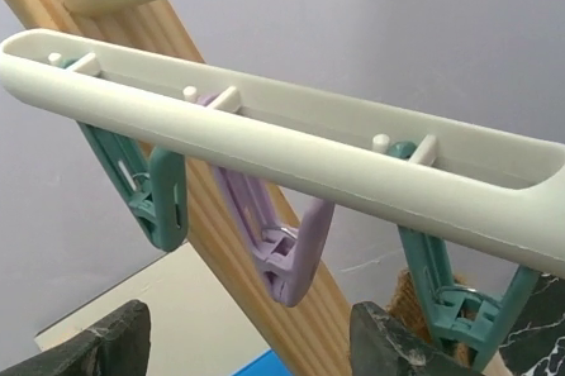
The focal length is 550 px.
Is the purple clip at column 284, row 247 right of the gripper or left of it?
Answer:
Looks like right.
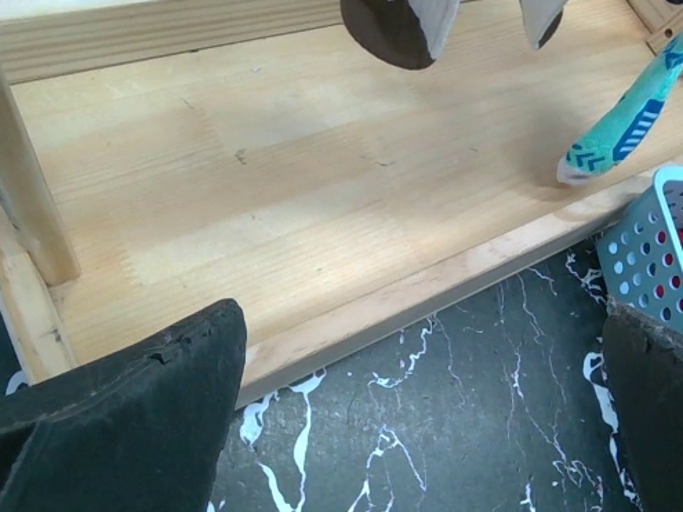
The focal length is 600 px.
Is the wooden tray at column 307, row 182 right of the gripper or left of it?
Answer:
Looks like left.
